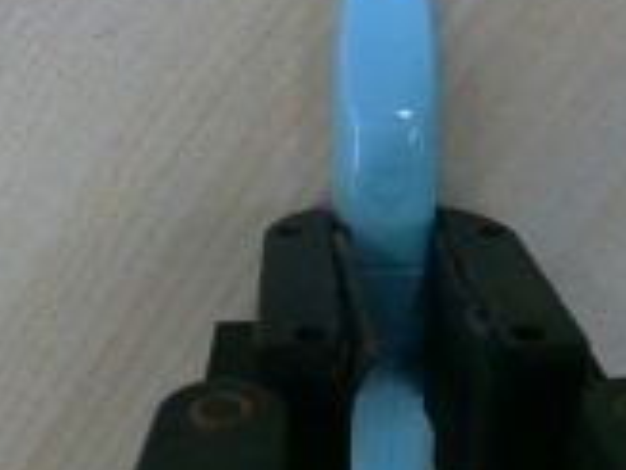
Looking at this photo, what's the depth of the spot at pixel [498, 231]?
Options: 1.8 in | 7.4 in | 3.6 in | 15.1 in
3.6 in
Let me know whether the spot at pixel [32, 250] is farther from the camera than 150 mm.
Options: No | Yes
No
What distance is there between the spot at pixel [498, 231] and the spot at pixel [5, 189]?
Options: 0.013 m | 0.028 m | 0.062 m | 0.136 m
0.062 m
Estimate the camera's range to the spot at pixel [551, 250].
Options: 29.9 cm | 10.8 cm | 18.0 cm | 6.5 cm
10.8 cm
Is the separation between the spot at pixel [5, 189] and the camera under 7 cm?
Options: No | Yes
No
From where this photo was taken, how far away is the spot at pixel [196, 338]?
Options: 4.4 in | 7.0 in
4.4 in
